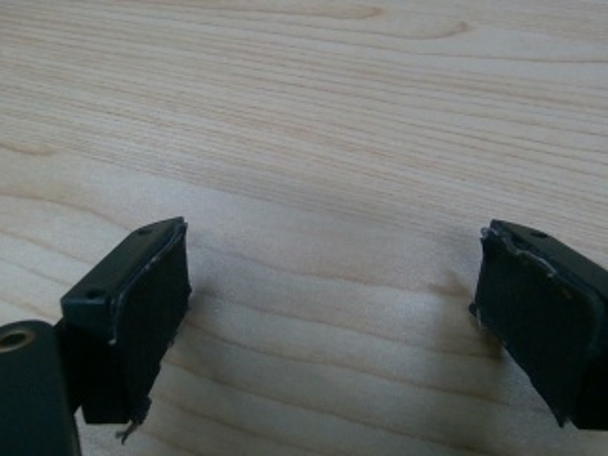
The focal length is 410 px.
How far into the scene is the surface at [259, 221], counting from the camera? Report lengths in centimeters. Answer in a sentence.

The distance from the camera to the surface at [259, 221] is 11.6 centimeters.

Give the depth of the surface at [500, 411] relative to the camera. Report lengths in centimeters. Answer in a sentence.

The z-distance from the camera to the surface at [500, 411] is 9.4 centimeters.

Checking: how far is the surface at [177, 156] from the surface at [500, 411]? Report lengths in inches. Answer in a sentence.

The segment joining the surface at [177, 156] and the surface at [500, 411] has a length of 4.3 inches.

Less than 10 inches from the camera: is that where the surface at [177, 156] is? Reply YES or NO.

YES

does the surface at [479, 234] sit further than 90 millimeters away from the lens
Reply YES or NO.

YES

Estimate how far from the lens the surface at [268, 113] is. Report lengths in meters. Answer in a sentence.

From the viewpoint of this photo, the surface at [268, 113] is 0.135 meters away.

